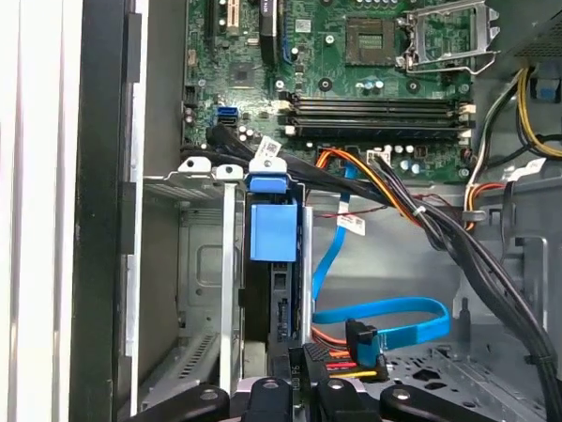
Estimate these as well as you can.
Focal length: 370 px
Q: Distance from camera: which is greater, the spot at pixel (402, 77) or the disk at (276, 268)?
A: the spot at pixel (402, 77)
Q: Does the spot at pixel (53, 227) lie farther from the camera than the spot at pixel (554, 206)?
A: yes
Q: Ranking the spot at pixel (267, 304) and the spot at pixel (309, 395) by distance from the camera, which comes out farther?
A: the spot at pixel (267, 304)
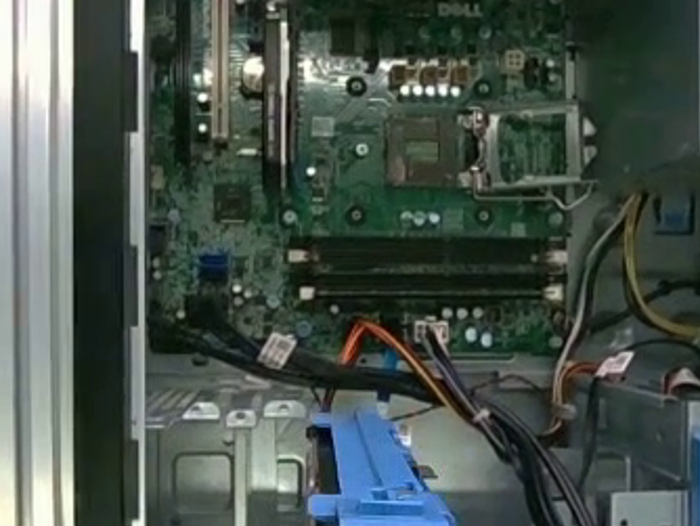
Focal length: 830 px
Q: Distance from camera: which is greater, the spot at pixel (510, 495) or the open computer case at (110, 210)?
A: the spot at pixel (510, 495)
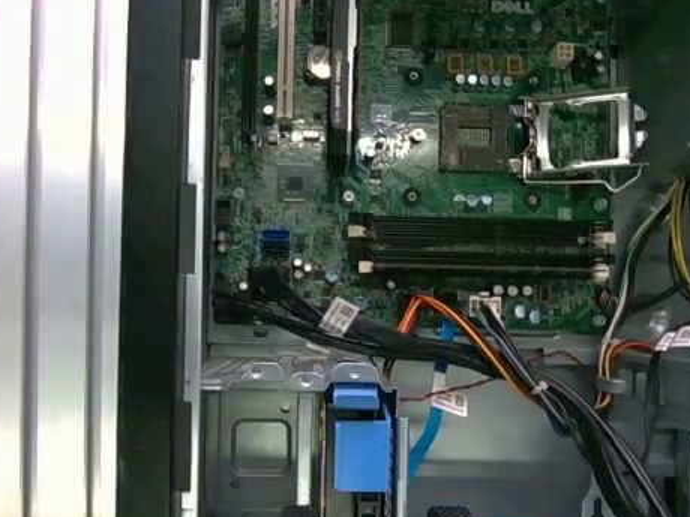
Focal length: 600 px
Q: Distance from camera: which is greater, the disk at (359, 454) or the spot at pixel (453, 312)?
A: the spot at pixel (453, 312)
